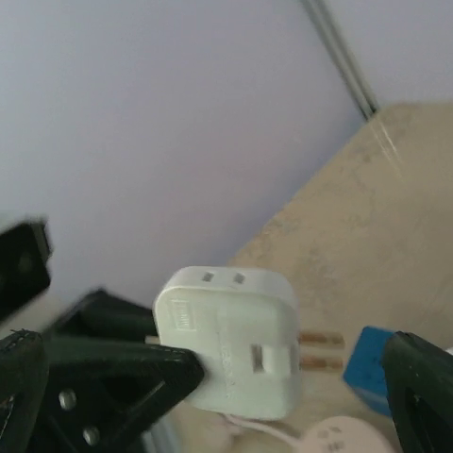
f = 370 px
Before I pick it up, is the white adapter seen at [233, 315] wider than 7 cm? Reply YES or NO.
NO
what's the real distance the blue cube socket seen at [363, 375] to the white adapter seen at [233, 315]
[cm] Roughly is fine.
24 cm
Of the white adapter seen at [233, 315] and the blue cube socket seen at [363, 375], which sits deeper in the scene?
the blue cube socket
